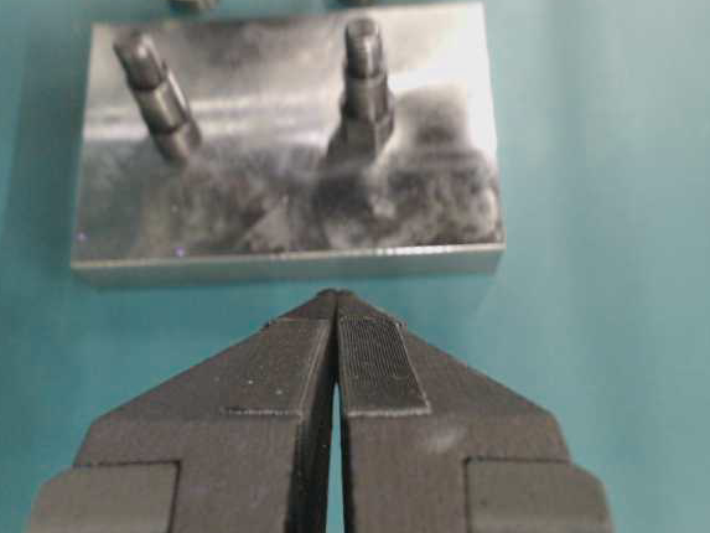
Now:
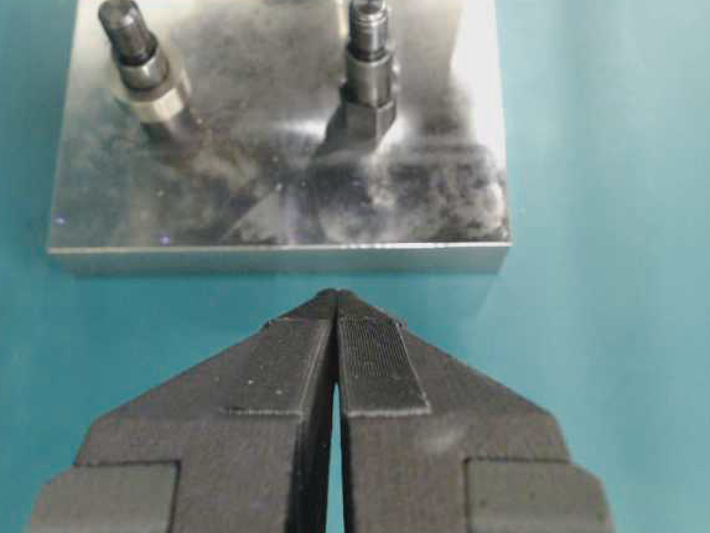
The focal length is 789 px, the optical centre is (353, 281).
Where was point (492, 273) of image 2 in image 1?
[489, 273]
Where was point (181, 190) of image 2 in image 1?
[193, 205]
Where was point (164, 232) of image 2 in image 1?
[179, 245]
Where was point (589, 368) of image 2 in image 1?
[582, 361]
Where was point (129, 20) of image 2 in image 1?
[142, 51]
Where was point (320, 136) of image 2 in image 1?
[322, 151]
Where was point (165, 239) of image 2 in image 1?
[180, 252]
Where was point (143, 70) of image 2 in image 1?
[155, 94]
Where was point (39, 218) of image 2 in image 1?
[61, 236]
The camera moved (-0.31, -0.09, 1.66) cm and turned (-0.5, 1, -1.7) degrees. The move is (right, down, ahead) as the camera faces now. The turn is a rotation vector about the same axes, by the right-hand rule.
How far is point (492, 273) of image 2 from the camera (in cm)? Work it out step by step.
Same point in image 1: (489, 273)
Lens distortion: small
With the camera's turn undone = (489, 273) rotated by (0.5, -1, 1.7) degrees = (475, 270)
Parallax in x = 475 - 492 = -17 px
Pixels from centre = 475 - 353 = 122 px
Depth = (focal length · move right - pixels from centre · move ahead) / parallax = (789 · (-0.31) - 122 · 1.66) / (-17) = (-244.59 - 202.52) / (-17) = -447.11 / (-17) = 26.3 cm
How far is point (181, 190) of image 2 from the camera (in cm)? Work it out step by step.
Same point in image 1: (193, 205)
Lens distortion: small
With the camera's turn undone = (193, 205) rotated by (0.5, -1, 1.7) degrees = (181, 193)
Parallax in y = 193 - 190 = 3 px, too small to triangulate
Depth by eye ≈ 25.7 cm
